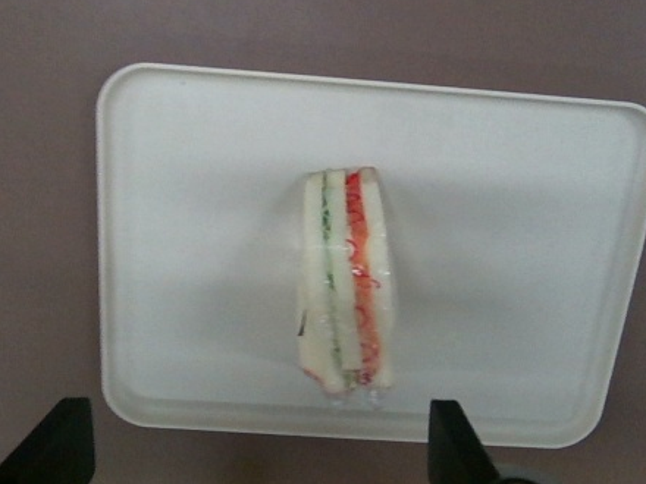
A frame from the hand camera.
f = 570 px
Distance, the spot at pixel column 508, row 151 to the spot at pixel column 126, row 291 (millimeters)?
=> ~286 mm
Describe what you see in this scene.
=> A pale tray lies on a brownish surface, with a layered item that looks like a wrapped sandwich standing near its middle. The item has white layers with a green strip and a red-orange strip between them. Two dark gripper fingers show at the bottom of the view.
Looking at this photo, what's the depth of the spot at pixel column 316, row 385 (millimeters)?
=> ~438 mm
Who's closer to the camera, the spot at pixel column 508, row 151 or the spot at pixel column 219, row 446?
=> the spot at pixel column 508, row 151
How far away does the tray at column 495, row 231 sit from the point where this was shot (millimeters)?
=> ~406 mm
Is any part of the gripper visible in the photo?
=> Yes, two dark fingers can be seen along the bottom edge.
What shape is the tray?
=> It is a rectangle with rounded corners.
